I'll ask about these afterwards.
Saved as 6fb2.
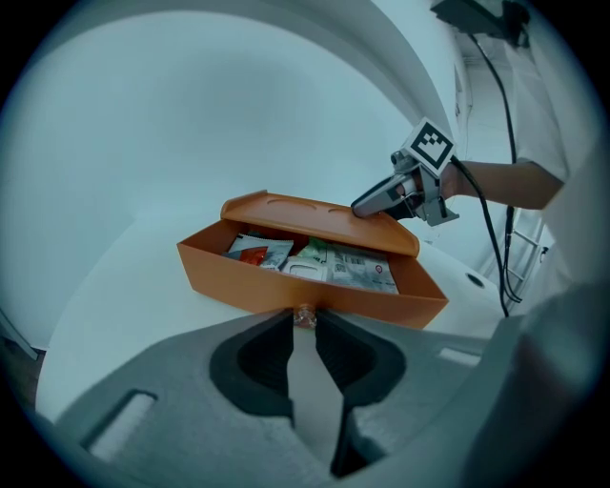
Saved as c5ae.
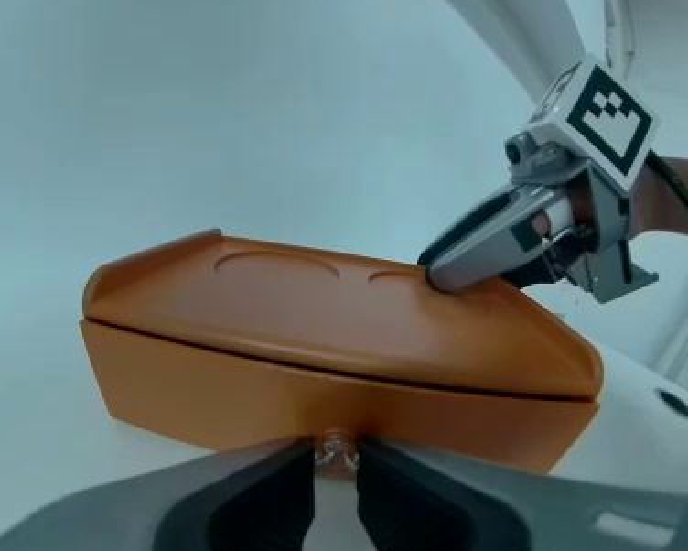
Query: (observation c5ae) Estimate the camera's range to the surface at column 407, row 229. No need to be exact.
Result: About 57 cm
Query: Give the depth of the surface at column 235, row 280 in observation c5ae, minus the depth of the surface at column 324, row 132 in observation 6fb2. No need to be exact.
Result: -25 cm
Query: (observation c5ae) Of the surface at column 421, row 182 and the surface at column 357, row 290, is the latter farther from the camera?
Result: Nope
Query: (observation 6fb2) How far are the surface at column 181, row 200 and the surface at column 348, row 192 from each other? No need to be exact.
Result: About 58 cm
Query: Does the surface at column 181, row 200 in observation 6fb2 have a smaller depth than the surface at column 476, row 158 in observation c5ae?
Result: Yep
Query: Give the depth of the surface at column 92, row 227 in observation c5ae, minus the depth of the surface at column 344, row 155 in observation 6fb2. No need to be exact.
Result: -22 cm
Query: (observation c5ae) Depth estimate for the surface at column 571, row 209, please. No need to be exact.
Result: About 15 cm
